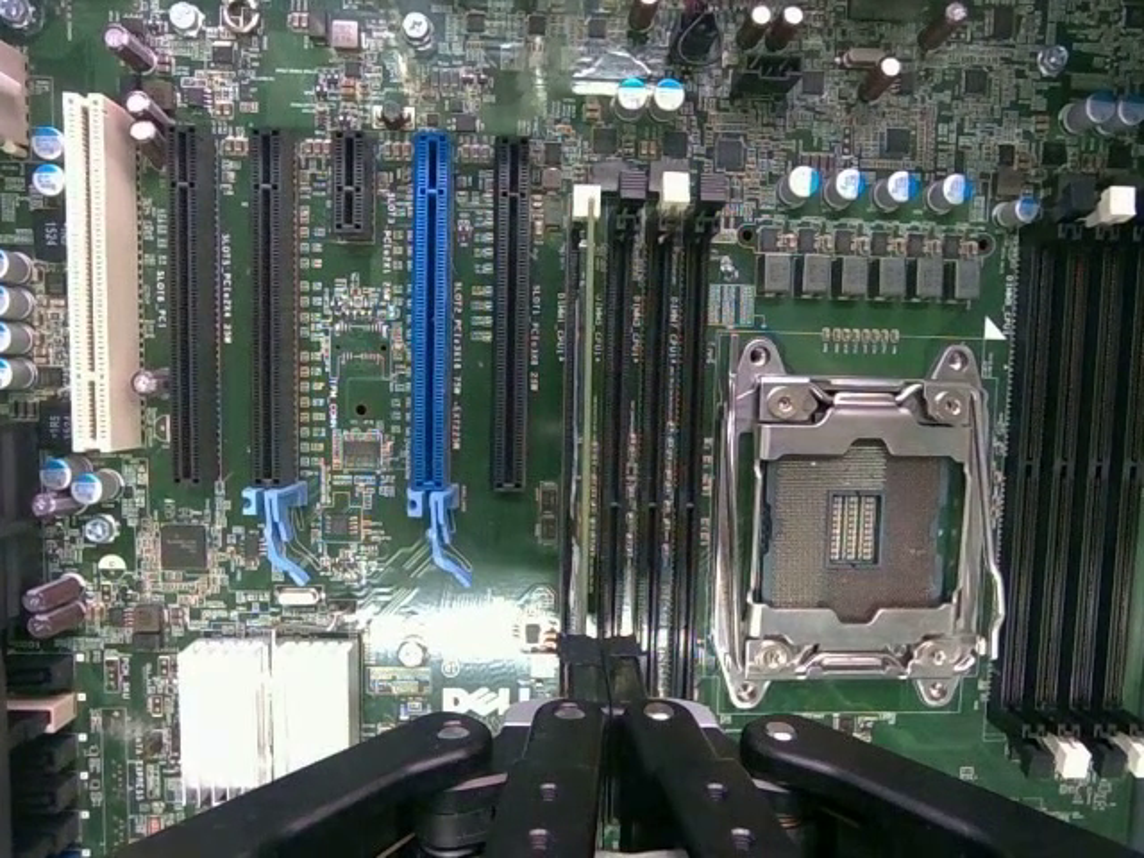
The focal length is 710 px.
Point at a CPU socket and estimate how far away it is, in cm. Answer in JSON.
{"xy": [864, 576], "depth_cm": 19.6}
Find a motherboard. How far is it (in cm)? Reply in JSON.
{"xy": [447, 335], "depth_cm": 18.5}
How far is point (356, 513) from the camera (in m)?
0.19
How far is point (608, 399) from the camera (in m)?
0.19
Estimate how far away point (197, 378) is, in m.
0.18
